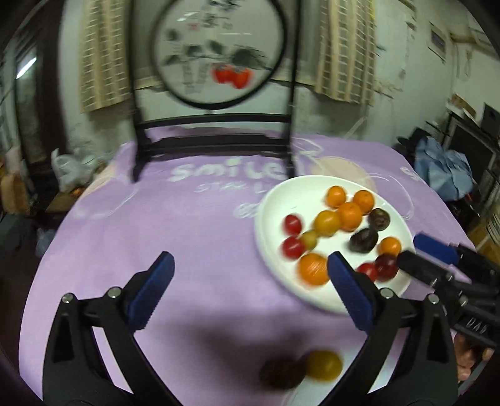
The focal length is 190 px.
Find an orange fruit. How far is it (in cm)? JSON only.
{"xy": [311, 265], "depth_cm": 18.9}
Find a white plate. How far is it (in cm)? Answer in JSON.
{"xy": [301, 195], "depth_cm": 31.5}
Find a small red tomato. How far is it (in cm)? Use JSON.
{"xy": [292, 247], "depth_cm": 21.8}
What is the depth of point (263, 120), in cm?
37.0
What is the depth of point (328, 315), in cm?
17.4
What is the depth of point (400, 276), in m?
0.182
